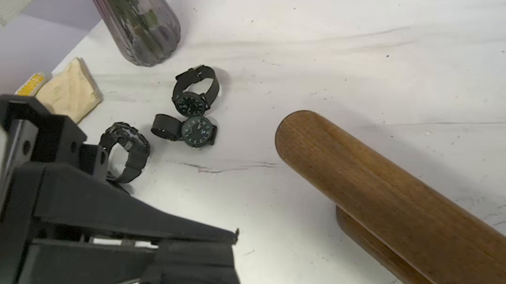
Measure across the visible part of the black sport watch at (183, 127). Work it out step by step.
Real span ≈ 8.2 cm
Edges: (154, 119), (216, 136)
Span in pixels = √((216 − 154)² + (136 − 119)²) = 64 px
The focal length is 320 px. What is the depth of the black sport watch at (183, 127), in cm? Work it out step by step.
Depth = focal length × real span / span in pixels = 320 × 8.2 / 64 = 41.0 cm
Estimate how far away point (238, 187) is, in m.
0.362
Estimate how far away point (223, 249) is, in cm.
12.4
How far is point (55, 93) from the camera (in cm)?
53.9
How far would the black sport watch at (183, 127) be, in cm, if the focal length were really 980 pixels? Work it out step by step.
Depth = focal length × real span / span in pixels = 980 × 8.2 / 64 = 125.6 cm
